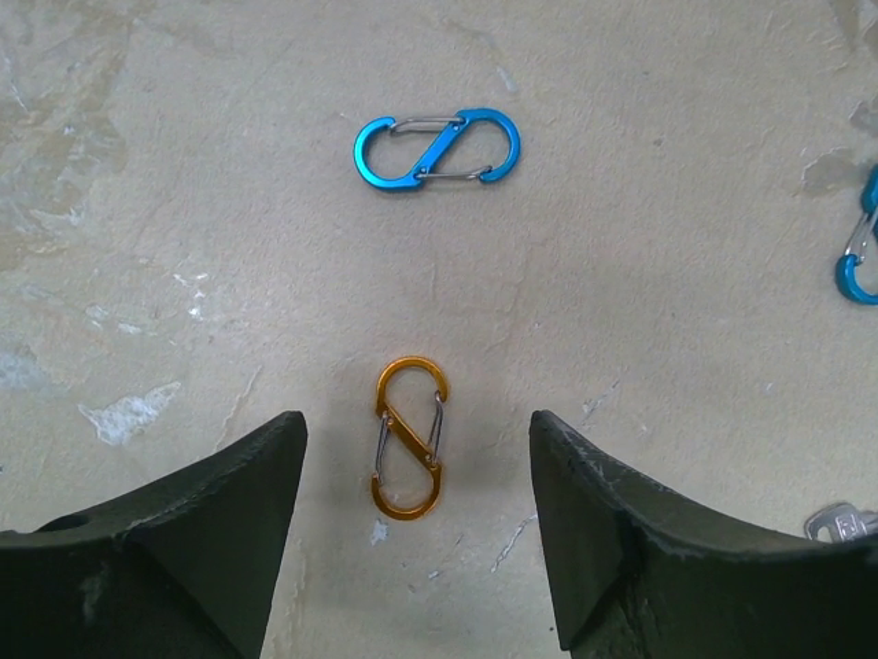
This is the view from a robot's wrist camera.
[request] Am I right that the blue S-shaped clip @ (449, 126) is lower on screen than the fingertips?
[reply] no
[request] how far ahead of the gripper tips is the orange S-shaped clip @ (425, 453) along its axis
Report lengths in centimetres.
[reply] 0.5 centimeters
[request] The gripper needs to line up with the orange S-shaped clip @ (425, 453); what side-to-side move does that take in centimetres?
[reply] right 0.2 centimeters
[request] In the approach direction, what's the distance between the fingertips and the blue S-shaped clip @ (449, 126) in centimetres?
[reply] 7.7 centimeters
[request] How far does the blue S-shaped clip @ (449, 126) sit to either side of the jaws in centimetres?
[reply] right 1.0 centimeters
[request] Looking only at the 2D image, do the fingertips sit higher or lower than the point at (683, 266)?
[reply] lower
